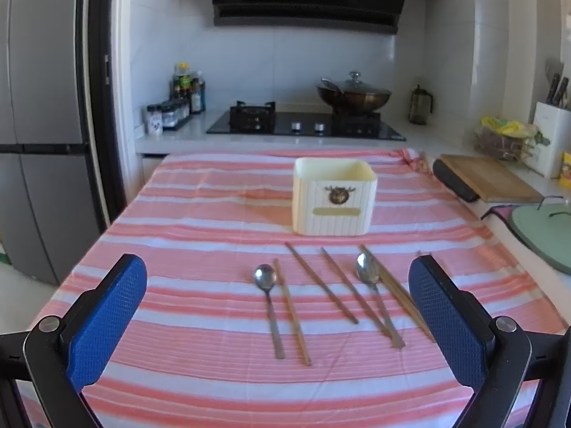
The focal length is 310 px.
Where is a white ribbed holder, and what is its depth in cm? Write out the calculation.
Location: (334, 190)
Edge pixels: (293, 196), (374, 198)
Span in pixels = sqrt((374 - 293)^2 + (198 - 196)^2) = 81 px
Physical span: about 16.0 cm
Depth = focal length * physical span / span in pixels = 310 * 16.0 / 81 = 61.2 cm
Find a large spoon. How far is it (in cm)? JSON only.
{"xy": [264, 274], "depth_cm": 47.8}
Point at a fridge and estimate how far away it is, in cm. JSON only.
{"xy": [48, 65], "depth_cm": 88.2}
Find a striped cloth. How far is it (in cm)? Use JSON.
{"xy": [193, 372], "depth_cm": 31.0}
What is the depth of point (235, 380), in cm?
30.6
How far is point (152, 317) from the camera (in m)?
0.392
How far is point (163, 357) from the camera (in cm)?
32.7
